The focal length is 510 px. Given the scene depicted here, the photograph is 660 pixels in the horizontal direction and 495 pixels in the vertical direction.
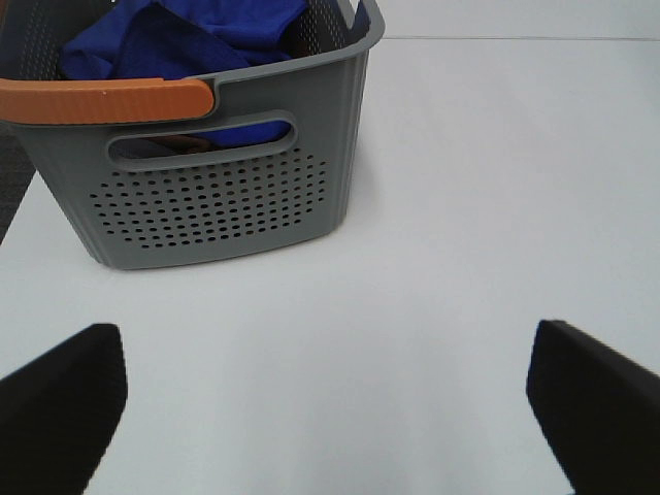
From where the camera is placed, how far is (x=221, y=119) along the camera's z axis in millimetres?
319

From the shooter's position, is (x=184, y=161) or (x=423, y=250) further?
(x=423, y=250)

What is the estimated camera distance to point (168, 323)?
1.317ft

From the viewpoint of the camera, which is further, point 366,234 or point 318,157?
point 366,234

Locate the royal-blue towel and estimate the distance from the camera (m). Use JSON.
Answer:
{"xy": [197, 35], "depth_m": 0.444}

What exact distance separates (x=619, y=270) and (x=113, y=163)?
16.38 inches

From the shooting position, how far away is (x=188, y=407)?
0.359 metres

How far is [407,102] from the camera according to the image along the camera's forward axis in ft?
1.965

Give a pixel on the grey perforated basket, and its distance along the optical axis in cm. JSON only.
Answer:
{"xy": [218, 197], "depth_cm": 37.7}

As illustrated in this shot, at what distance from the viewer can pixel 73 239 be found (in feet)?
1.485

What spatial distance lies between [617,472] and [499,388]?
30.3cm

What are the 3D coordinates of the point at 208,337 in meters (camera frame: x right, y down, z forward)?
(-0.092, 0.087, 0.394)

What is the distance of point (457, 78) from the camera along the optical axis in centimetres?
63.3

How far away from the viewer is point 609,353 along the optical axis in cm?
10.1

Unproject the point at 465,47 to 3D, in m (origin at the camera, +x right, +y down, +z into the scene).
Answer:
(0.183, -0.235, 0.680)

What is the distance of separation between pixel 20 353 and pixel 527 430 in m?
0.371

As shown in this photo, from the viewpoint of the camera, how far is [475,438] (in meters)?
0.350

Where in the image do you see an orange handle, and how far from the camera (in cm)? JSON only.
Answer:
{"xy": [104, 100], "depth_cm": 29.0}

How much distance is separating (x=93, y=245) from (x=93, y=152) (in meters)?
0.106

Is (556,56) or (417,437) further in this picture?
(556,56)
